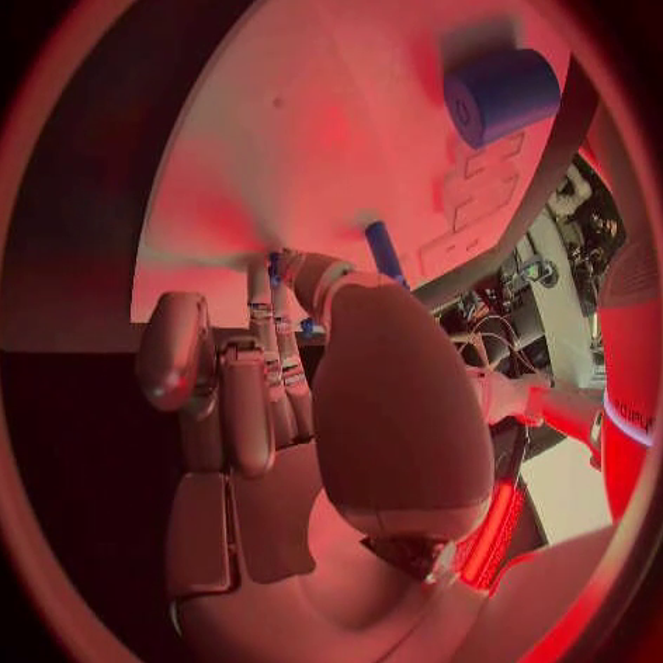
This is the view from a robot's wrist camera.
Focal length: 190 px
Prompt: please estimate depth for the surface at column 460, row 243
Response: 20.3cm.

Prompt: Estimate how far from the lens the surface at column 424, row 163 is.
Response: 9.8cm.

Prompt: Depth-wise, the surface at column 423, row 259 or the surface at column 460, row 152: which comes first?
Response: The surface at column 460, row 152.

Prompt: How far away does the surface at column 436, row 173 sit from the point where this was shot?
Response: 10.7cm.

